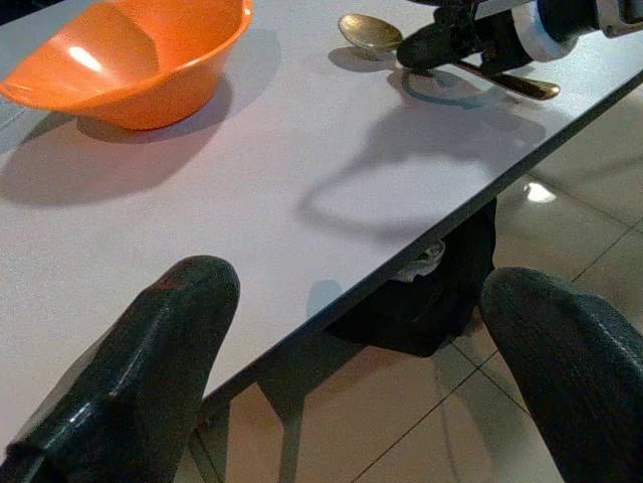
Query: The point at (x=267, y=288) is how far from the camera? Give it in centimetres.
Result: About 21.0 cm
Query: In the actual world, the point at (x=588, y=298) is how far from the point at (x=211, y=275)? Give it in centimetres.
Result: About 7.3 cm
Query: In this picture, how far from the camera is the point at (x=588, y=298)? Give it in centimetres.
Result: About 7.2 cm
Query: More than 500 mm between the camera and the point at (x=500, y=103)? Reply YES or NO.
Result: NO
